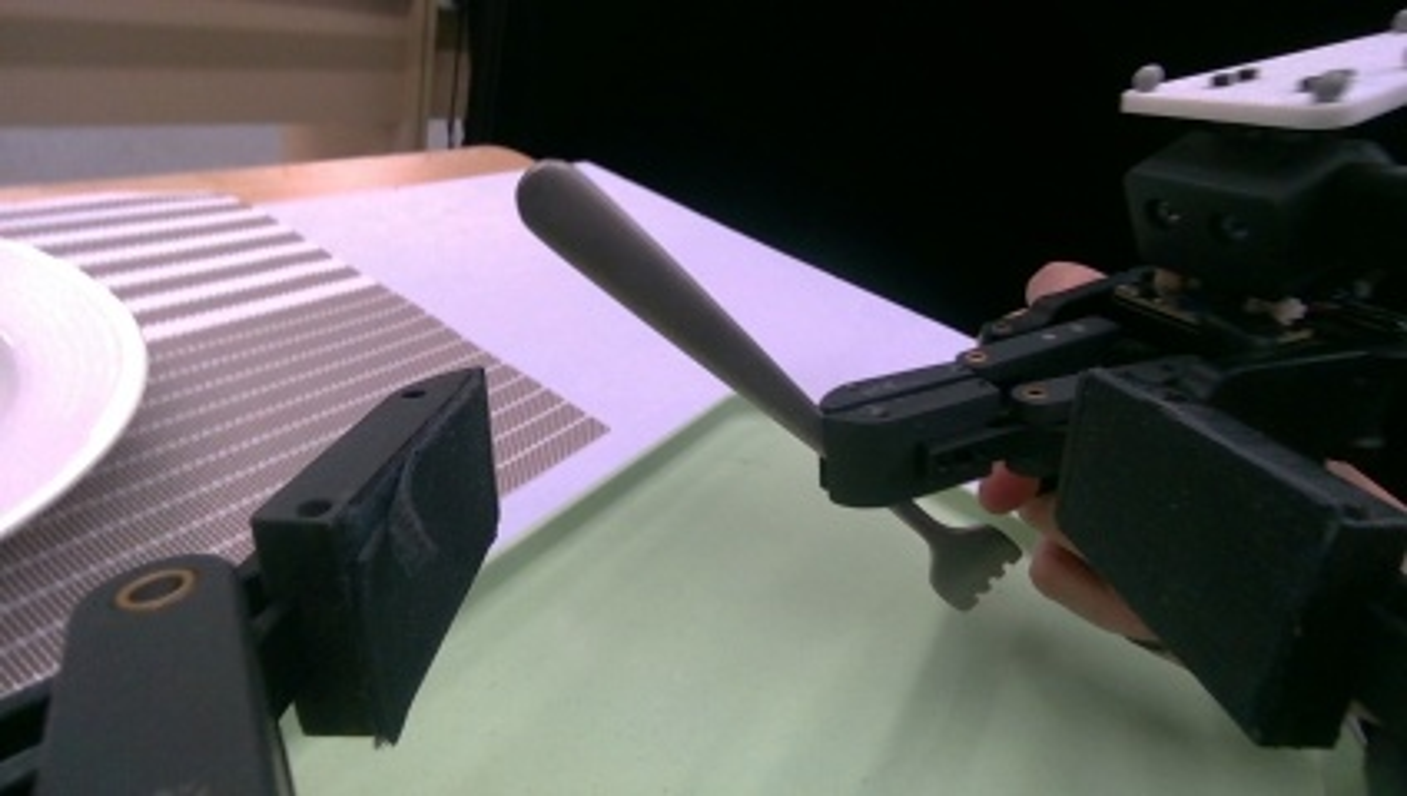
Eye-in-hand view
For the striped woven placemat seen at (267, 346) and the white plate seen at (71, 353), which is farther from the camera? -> The more distant is the striped woven placemat.
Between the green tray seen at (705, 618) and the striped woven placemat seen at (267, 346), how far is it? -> I get 215 mm.
